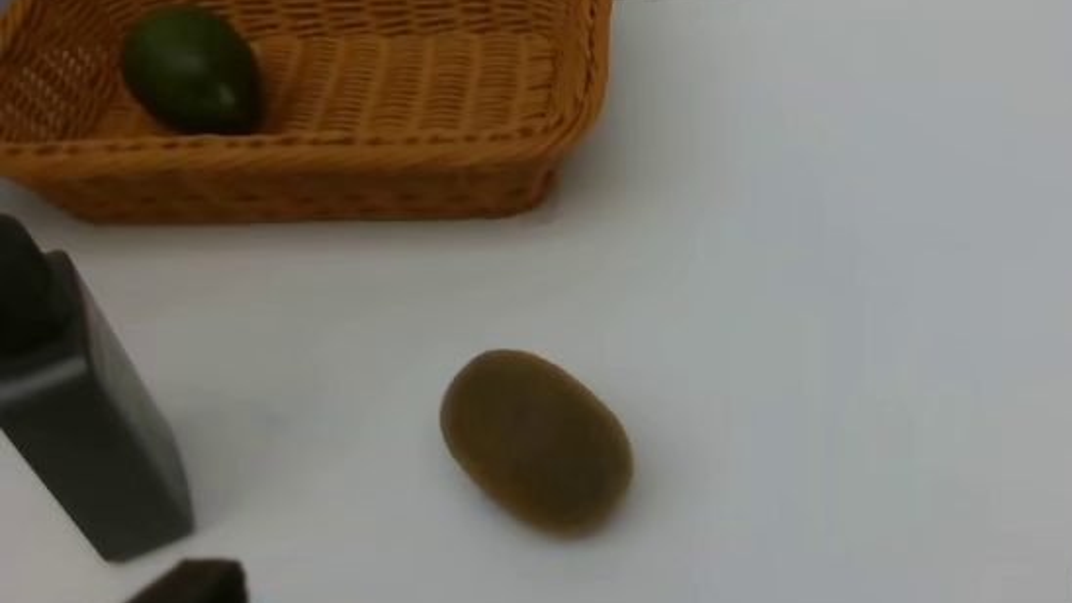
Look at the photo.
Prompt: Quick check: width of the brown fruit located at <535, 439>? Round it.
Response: 0.05m.

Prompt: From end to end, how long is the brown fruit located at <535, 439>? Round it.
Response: 0.08m.

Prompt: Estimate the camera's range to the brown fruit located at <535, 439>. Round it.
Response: 0.43m.

